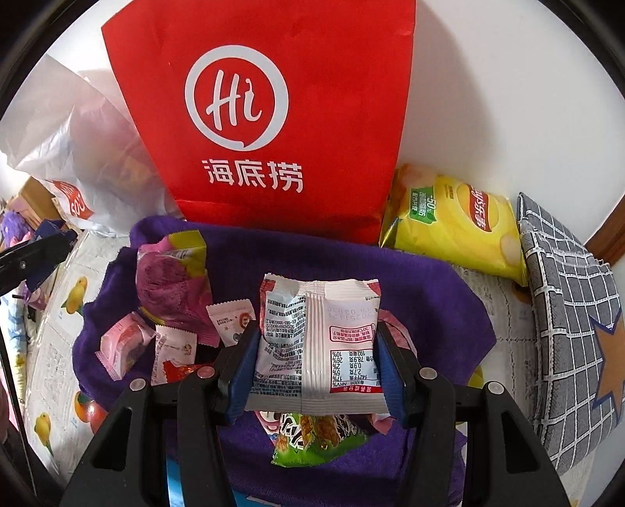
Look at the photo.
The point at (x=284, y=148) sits 0.153 meters from the camera.
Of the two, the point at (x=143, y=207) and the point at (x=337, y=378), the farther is the point at (x=143, y=207).
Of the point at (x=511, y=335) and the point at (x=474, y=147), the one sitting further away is the point at (x=474, y=147).
